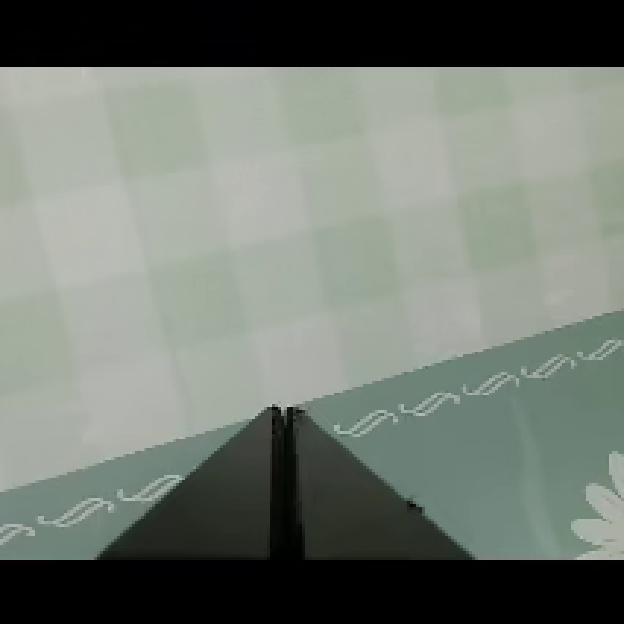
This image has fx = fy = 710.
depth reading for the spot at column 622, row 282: 0.380 metres
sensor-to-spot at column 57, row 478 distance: 0.303 metres
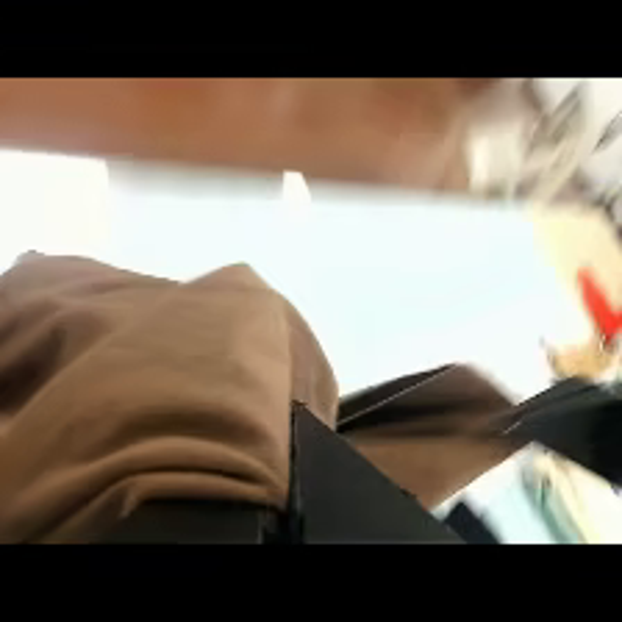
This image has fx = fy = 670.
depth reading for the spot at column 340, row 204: 1.031 metres
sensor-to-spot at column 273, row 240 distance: 0.872 metres
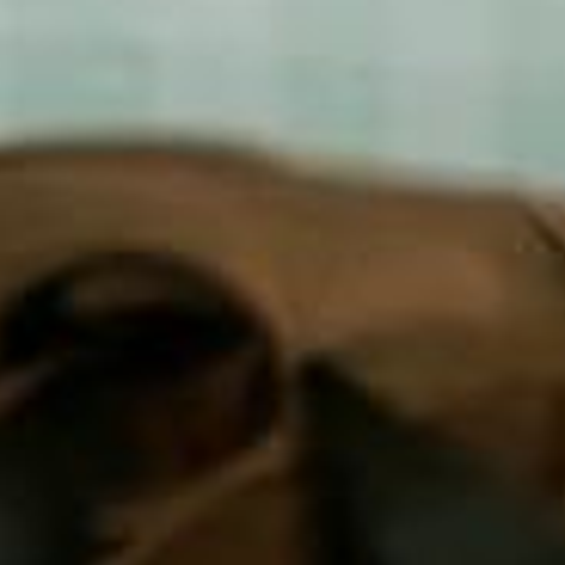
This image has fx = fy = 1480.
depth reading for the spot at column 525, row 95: 0.426 metres
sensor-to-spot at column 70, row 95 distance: 0.348 metres
